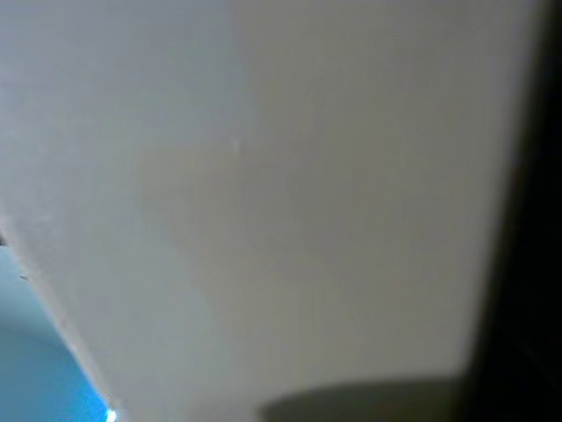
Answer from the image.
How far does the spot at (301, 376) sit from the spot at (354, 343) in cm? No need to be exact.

2 centimeters

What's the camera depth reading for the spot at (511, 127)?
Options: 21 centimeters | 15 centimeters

15 centimeters

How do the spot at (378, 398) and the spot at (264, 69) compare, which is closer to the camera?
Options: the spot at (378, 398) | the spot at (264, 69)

the spot at (378, 398)

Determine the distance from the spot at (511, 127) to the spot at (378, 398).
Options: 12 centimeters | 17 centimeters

12 centimeters

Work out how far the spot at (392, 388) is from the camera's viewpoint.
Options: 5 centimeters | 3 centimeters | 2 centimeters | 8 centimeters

8 centimeters

